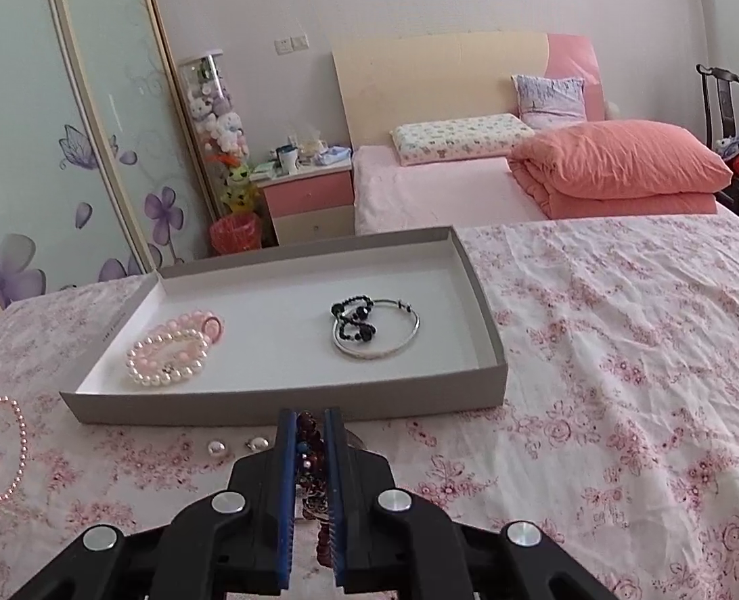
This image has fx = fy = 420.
Any idea how far the spot at pixel <310, 456> is from the spot at pixel <377, 173>?
a: 1117 centimeters
b: 602 centimeters
c: 324 centimeters
d: 175 centimeters
Answer: d
I'd like the distance from the camera to the spot at pixel <377, 173>.
a: 282 centimeters
b: 176 centimeters
Answer: b
Which sits in front relative to the camera, the spot at pixel <420, 27> or the spot at pixel <22, 343>?
a: the spot at pixel <420, 27>
b: the spot at pixel <22, 343>
Answer: b
How far apart, point to point, are the spot at pixel <294, 114> and the spot at pixel <420, 27>?
a: 46 centimeters
b: 308 centimeters
c: 86 centimeters
d: 163 centimeters
Answer: c
Which one is closer to the lens, the spot at pixel <294, 114> or the spot at pixel <446, 304>, in this image?
a: the spot at pixel <294, 114>
b: the spot at pixel <446, 304>
Answer: b
Please report the distance between the lens and the spot at pixel <310, 456>.
a: 12 centimeters
b: 7 centimeters
Answer: a
Give me the depth of the spot at pixel <453, 185>.
a: 40 centimeters
b: 151 centimeters
c: 291 centimeters
d: 78 centimeters
Answer: b
Roughly how far is the spot at pixel <453, 185> from the spot at pixel <446, 304> in the actual scene?
a: 14 centimeters
b: 126 centimeters
c: 61 centimeters
d: 29 centimeters
Answer: b
